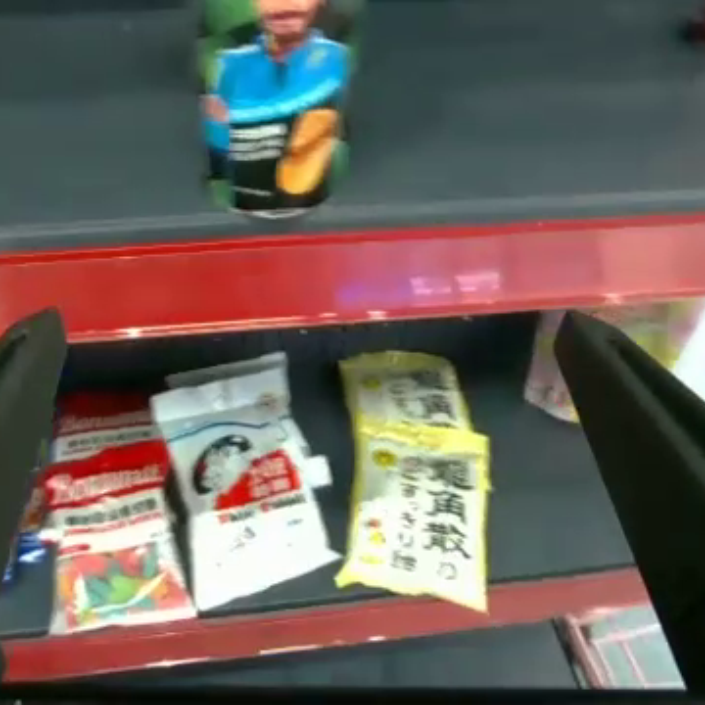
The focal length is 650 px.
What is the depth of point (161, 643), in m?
0.571
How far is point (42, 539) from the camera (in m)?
0.612
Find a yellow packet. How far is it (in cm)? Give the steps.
Position in the image: (423, 467)
Endpoints: (353, 503), (484, 522)
Apparent span = sqrt((484 - 353)**2 + (522 - 503)**2) = 132 px
Real span ~ 12.4 cm
Distance from the camera = focal length * real span / apparent span = 650 * 12.4 / 132 = 61.1 cm
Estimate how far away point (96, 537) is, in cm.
59.3
